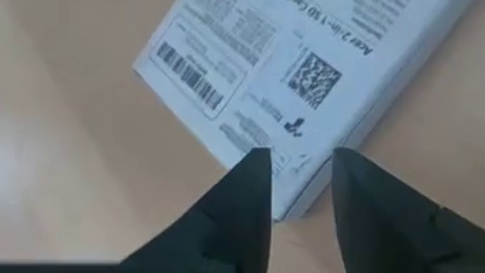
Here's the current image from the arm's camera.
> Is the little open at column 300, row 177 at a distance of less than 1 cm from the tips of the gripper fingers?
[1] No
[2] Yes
1
